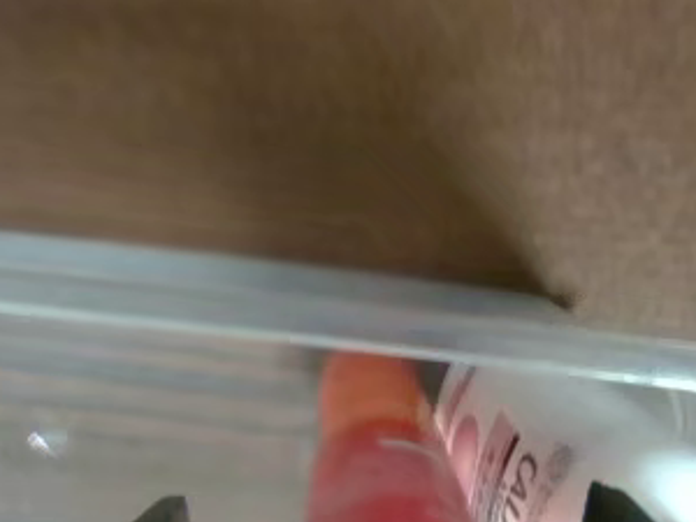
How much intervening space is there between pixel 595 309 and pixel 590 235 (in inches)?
0.86

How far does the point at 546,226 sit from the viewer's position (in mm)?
214

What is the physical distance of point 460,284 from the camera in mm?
217

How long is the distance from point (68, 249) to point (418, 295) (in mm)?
102

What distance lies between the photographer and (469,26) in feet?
0.678

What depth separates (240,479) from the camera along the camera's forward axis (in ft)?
0.745

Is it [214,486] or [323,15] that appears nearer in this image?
[323,15]

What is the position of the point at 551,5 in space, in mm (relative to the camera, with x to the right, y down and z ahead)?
(56, -70, 205)

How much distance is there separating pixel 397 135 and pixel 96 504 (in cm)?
14.3

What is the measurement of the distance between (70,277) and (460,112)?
12.1 centimetres

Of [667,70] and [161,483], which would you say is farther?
[161,483]

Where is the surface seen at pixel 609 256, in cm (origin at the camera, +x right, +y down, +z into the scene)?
(7.5, -0.1, 21.5)

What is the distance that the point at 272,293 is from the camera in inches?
8.60

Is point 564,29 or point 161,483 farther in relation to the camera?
point 161,483

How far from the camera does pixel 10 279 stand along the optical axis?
220mm

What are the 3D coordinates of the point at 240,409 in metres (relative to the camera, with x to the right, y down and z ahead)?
(-0.032, 0.044, 0.224)

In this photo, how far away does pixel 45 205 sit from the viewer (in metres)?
0.216

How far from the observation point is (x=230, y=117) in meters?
0.212

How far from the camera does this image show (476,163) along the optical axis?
21.2 cm

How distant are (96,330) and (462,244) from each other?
11.0 centimetres
